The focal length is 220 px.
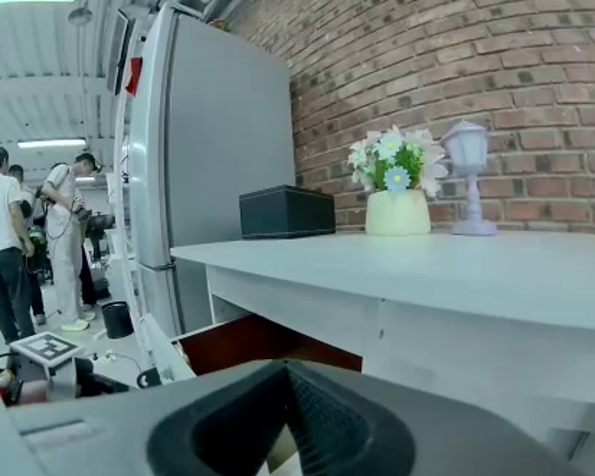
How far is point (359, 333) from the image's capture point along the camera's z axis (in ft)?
0.571

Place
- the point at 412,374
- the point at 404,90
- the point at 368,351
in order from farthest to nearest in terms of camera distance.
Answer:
the point at 404,90, the point at 368,351, the point at 412,374

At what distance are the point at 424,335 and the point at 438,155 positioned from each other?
0.296 meters

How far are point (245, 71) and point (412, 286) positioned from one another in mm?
900

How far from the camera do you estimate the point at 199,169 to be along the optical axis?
57.4 cm

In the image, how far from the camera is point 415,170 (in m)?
0.319

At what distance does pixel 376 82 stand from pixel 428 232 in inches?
23.91

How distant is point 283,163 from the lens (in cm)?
82.0

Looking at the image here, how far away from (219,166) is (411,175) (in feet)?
1.714

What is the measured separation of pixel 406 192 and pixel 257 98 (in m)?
0.663

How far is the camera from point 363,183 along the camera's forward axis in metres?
0.420

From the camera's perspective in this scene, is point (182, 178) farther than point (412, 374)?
Yes

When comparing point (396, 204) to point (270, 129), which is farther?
point (270, 129)

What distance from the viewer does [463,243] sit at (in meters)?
0.207

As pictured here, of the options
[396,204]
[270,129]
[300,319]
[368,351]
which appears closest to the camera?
[368,351]

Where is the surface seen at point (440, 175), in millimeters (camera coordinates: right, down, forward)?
(234, -105, 323)

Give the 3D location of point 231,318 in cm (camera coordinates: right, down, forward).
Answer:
(-12.3, 14.9, 38.0)

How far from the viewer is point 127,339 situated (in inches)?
53.28

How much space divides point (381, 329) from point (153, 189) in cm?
57.1

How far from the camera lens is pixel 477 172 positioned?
0.294 m

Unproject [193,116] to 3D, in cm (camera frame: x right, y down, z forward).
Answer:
(-29.5, -35.8, 55.6)

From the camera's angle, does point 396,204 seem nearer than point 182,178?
Yes

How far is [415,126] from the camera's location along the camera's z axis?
1.969ft
